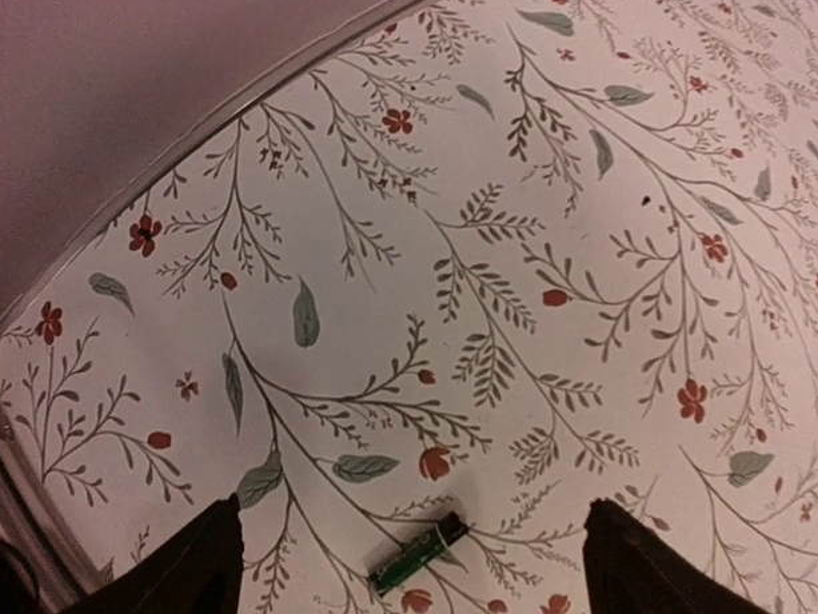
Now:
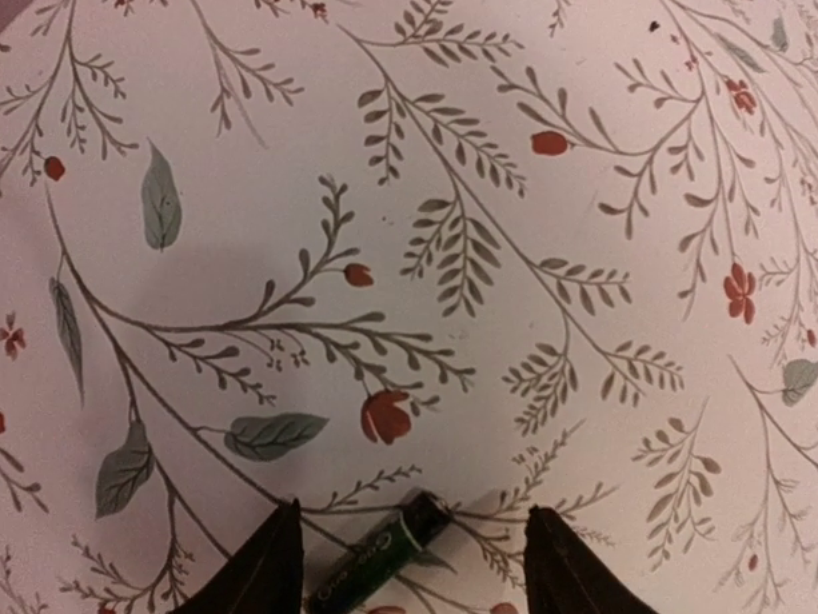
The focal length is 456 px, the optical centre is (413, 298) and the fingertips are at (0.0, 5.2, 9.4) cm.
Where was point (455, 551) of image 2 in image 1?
[468, 556]
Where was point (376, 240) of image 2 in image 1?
[439, 357]
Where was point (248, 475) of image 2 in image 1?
[344, 491]
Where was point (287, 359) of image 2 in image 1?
[378, 423]
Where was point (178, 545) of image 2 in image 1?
[287, 533]
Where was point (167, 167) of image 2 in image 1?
[311, 296]
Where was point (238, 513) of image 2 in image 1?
[332, 515]
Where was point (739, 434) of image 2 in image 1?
[687, 504]
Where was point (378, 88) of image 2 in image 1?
[447, 258]
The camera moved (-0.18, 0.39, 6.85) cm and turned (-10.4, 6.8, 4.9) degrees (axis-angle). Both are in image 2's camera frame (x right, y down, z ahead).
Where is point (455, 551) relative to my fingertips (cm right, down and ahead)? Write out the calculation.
Same point in image 1: (468, 556)
Lens distortion: too large to triangulate
Depth by eye ≈ 10.1 cm
Right of the camera ≈ 1.0 cm
Down from the camera ≈ 6.3 cm
From the fingertips = (right, down, depth) − fingertips = (1.0, 6.3, 10.1) − (0.0, 5.2, 9.4) = (1.0, 1.1, 0.7) cm
Between the fingers? maybe
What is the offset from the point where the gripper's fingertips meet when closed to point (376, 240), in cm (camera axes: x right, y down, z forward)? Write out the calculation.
Same point in image 1: (439, 357)
Lens distortion: small
Corrected for the turn = (439, 357) rotated by (10.4, -6.8, -4.9) degrees = (386, 274)
Shift in y = 274 − 240 = 34 px
Pixels from centre = 274 − 298 = -24 px
Depth = (focal length × move down − pixels from centre × move ahead) ÷ shift = (456 × 0.39 − (-24) × 6.85) ÷ 34 = (177.84 − (-164.4)) ÷ 34 = 342.24 ÷ 34 = 10.1 cm
Right of the camera = (x − centre x) × depth ÷ focal length = (376 − 413) × 10.1 ÷ 456 = -0.8 cm
Down from the camera = (y − centre y) × depth ÷ focal length = (240 − 298) × 10.1 ÷ 456 = -1.3 cm
From the fingertips = (right, down, depth) − fingertips = (-0.8, -1.3, 10.1) − (0.0, 5.2, 9.4) = (-0.8, -6.5, 0.7) cm
Between the fingers? no
